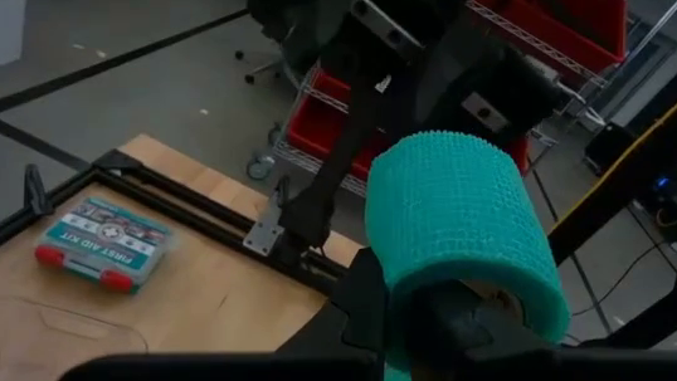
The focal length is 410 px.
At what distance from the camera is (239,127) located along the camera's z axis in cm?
256.6

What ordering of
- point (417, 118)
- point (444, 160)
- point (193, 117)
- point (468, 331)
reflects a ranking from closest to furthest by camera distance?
point (468, 331), point (444, 160), point (417, 118), point (193, 117)

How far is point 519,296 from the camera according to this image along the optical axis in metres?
0.09

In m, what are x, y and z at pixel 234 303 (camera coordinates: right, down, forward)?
(-0.167, 0.184, 0.662)

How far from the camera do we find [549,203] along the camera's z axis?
3834 mm

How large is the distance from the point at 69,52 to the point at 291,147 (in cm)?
142.6

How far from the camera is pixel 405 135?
151 millimetres

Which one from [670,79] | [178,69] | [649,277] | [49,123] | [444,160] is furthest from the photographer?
[670,79]

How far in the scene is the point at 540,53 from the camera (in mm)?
1703

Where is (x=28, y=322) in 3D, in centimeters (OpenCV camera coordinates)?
(-38.6, 16.5, 51.4)

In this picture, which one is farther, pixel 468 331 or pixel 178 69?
pixel 178 69

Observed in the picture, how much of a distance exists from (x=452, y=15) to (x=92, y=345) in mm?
569

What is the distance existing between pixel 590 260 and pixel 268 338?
11.689ft

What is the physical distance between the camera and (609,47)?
1657mm

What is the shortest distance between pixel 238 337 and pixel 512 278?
0.60 m

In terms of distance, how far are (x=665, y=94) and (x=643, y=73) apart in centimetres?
40.6

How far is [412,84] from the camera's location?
17.8 centimetres

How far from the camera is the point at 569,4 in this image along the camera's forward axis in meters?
1.76

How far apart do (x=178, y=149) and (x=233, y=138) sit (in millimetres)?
366

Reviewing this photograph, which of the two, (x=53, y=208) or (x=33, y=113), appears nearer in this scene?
(x=53, y=208)

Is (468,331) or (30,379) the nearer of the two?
(468,331)

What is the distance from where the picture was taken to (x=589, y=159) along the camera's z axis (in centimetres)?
557.0

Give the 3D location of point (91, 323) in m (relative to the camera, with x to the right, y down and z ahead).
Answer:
(-0.328, 0.177, 0.545)
